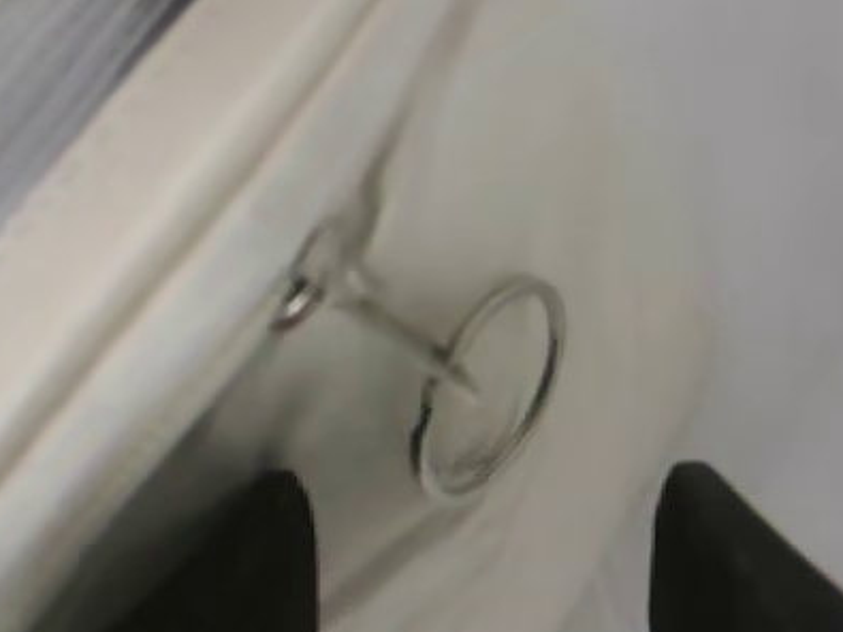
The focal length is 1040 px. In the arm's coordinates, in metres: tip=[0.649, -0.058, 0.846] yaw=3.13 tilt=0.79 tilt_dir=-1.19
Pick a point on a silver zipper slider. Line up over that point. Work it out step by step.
Silver zipper slider: at (301, 304)
Where the gripper would land: (647, 590)
Gap right in the picture ≈ -0.008 m
Gap up in the picture ≈ 0.023 m
Picture right, in the arm's axes = (cos(yaw), sin(yaw)) = (cos(3.13), sin(3.13)) = (-1.000, 0.012)
Picture up, in the arm's axes = (-sin(yaw), cos(yaw)) = (-0.012, -1.000)
Move = gap right × picture right + gap up × picture up = -0.008 × (-1.000, 0.012) + 0.023 × (-0.012, -1.000) = (0.008, -0.023) m
Target = tip + move = (0.649, -0.058) + (0.008, -0.023) = (0.657, -0.081) m
Length of the move = √(0.008² + (-0.023)²) = 0.024 m
Lined up to begin with (within 0.02 m)? 0.024 ≥ 0.02, so no
